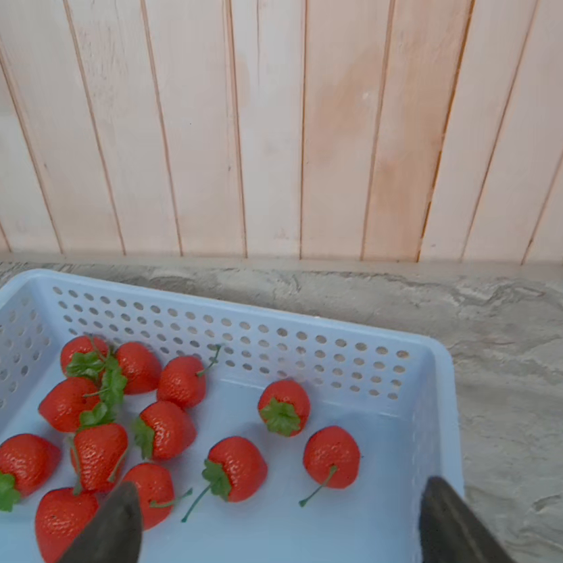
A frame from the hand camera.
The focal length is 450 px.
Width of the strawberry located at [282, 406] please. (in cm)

4 cm

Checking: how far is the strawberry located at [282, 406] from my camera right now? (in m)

0.34 m

